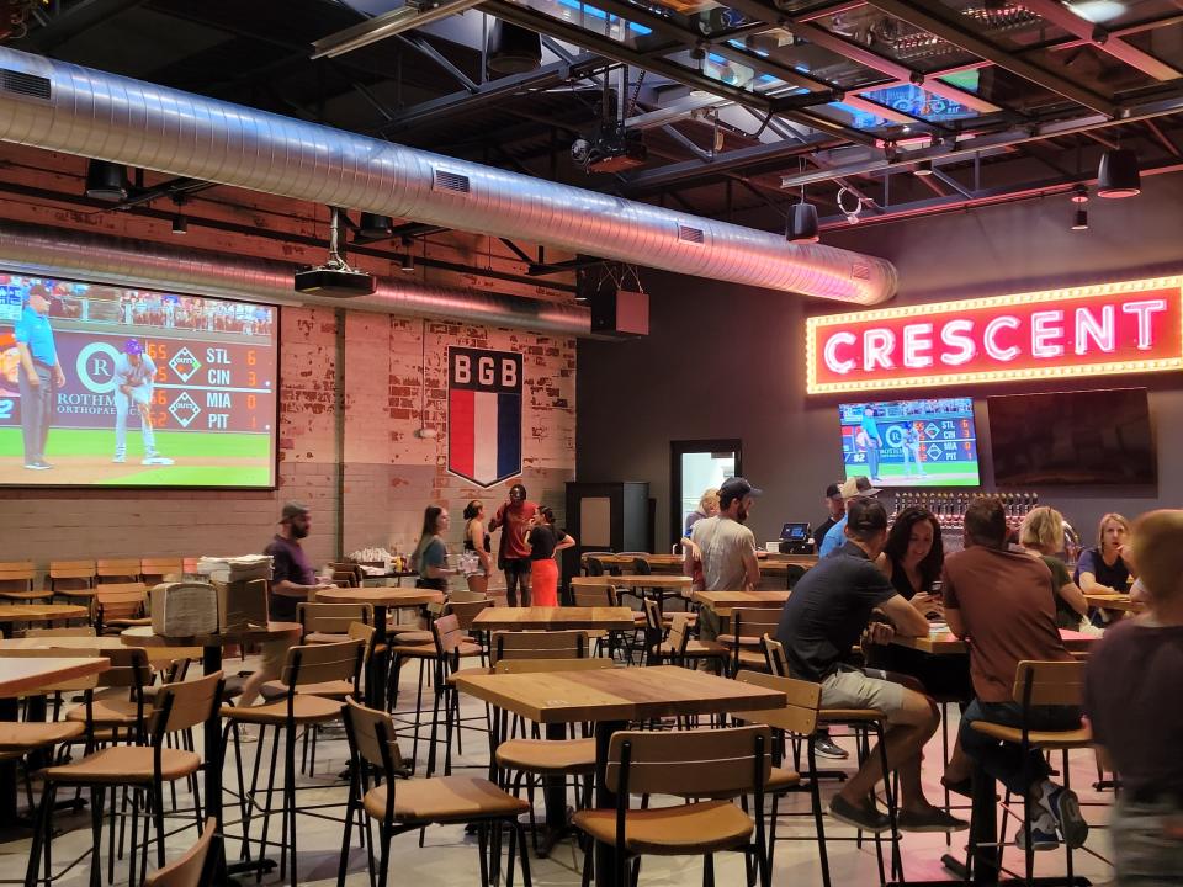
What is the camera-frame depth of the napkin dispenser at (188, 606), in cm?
493.0
